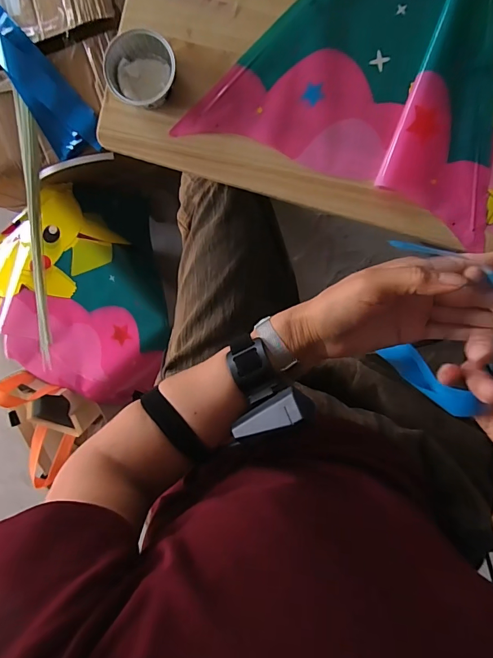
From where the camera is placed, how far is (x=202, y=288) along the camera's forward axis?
51.4cm

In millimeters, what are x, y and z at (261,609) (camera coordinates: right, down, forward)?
(8, 142, 198)

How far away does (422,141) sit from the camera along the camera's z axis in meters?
0.465

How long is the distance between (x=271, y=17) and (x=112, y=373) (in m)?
0.661

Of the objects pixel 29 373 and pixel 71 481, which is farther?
pixel 29 373

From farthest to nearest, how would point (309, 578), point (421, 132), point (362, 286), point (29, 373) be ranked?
point (29, 373), point (421, 132), point (362, 286), point (309, 578)

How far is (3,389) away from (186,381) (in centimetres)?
57.9

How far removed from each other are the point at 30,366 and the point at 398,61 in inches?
32.83

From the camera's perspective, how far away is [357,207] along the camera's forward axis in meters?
0.501

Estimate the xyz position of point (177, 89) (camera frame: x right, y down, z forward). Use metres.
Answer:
(-0.085, -0.298, 0.486)

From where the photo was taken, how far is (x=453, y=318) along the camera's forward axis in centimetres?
33.2

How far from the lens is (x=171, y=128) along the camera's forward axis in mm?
493

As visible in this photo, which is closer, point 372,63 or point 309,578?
point 309,578

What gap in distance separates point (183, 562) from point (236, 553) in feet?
0.102

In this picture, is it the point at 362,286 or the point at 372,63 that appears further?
the point at 372,63

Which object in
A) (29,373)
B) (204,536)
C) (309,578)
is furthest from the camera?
(29,373)

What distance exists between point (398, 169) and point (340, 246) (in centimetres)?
55.0

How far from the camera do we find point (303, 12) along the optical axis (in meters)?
0.467

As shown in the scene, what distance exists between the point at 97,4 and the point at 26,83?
17.9 cm

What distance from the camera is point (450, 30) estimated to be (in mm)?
452

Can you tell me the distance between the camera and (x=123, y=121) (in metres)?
0.496

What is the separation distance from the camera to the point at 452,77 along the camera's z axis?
0.462m

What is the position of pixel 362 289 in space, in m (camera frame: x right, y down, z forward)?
(0.086, -0.029, 0.290)
